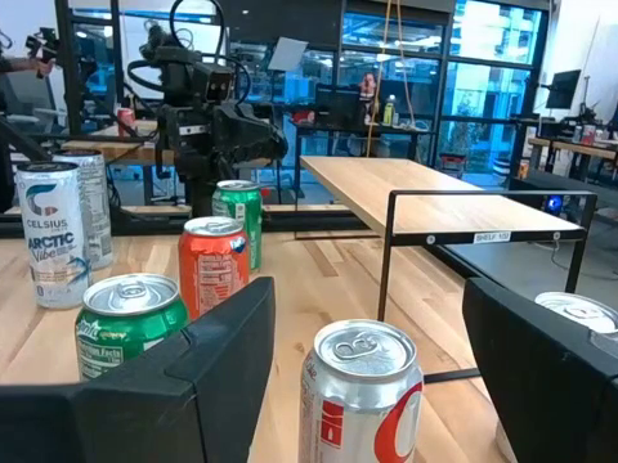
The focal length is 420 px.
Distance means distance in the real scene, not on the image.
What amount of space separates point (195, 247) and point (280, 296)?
0.598 feet

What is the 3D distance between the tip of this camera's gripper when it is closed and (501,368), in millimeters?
33

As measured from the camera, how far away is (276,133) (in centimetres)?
57.5

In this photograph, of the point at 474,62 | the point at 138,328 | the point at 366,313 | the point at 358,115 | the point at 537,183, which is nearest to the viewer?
the point at 138,328

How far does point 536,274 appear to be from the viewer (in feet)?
9.25

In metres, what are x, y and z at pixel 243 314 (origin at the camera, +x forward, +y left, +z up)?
(0.083, 0.013, -0.016)

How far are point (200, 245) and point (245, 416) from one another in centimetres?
30.9

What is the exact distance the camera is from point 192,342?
72 millimetres

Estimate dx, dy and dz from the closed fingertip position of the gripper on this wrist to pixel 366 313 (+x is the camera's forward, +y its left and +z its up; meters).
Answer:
(0.391, -0.050, -0.080)

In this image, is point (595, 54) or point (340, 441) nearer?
point (340, 441)

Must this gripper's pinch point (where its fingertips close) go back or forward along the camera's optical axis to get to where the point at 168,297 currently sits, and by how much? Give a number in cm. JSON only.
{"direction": "forward", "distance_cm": 15.6}

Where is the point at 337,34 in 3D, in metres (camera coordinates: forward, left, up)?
(4.261, -0.301, 2.030)

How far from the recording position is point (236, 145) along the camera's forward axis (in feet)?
1.94

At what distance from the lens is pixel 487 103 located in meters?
4.68

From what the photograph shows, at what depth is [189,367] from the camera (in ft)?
0.21

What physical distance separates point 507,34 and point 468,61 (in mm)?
543

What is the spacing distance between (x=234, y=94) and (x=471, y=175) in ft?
15.29

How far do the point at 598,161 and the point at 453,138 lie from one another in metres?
1.68

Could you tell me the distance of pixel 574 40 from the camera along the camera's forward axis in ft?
13.40

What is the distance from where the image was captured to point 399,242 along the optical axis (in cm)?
33.0

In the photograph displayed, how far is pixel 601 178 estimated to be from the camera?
131.54 inches

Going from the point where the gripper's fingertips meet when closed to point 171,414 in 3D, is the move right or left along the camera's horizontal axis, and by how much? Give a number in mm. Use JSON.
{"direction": "left", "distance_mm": 36}

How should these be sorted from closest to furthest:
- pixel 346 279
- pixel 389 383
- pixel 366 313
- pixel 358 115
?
pixel 389 383
pixel 366 313
pixel 346 279
pixel 358 115

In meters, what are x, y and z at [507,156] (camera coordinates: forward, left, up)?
(4.754, -2.348, 0.889)

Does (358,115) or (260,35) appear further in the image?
(260,35)

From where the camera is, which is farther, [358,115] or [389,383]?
[358,115]

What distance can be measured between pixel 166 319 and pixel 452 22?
5.14m
